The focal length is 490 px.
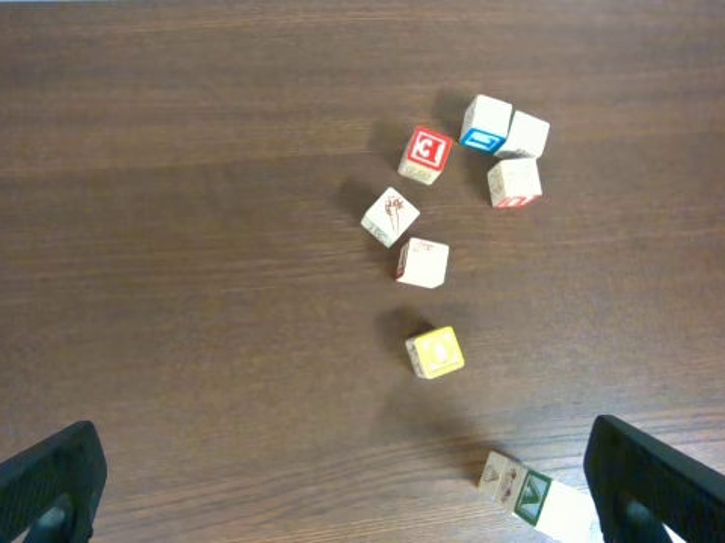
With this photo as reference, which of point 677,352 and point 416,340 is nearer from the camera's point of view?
point 416,340

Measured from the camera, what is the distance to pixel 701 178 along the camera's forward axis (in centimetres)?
45.6

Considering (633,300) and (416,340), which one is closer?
(416,340)

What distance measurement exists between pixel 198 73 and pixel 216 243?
146 mm

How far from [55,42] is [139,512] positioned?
0.37m

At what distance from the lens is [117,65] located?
15.36 inches

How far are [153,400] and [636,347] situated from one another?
0.39 metres

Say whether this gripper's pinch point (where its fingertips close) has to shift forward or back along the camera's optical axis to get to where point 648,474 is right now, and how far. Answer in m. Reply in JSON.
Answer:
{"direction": "back", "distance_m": 0.017}

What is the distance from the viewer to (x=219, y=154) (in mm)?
390

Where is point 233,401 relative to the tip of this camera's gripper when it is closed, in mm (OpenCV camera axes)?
(-92, 62, 263)

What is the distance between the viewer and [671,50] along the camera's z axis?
18.78 inches

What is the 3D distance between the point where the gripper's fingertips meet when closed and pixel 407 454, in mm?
297

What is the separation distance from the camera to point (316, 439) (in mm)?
362

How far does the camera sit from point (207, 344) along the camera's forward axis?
36.2 cm

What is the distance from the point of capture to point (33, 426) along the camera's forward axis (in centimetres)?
33.4

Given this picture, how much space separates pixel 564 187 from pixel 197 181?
0.31 m

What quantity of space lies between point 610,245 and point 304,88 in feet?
0.97

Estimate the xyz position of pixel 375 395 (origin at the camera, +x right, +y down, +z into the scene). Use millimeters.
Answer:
(9, 95, 375)

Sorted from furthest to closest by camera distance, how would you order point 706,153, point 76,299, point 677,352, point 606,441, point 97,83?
point 706,153 > point 677,352 > point 97,83 > point 76,299 > point 606,441

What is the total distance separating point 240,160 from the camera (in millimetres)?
392

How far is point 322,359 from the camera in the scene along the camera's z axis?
0.37m

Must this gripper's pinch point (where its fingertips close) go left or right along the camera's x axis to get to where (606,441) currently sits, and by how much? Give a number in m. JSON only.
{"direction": "right", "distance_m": 0.048}

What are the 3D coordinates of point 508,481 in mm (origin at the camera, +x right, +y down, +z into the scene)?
(99, 143, 335)

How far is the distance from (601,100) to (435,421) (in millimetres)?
328

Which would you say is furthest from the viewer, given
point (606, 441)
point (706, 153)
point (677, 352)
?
point (706, 153)

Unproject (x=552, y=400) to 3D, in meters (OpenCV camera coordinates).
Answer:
(0.151, 0.103, 0.395)
